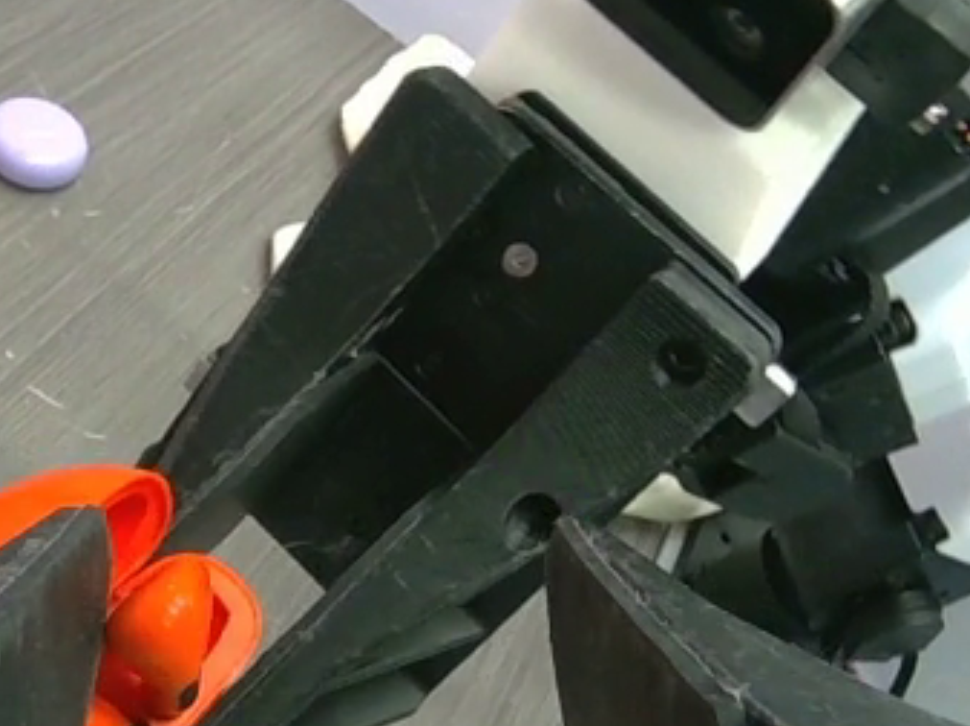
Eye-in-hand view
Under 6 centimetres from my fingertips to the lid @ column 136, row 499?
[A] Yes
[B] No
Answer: A
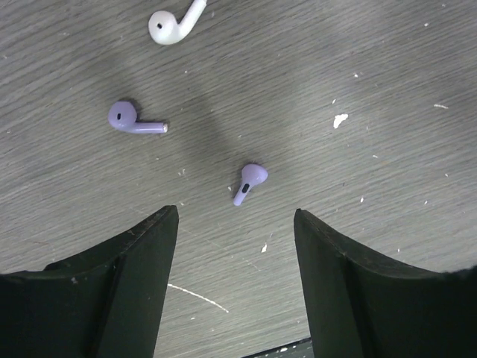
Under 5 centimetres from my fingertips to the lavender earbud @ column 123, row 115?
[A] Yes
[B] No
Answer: B
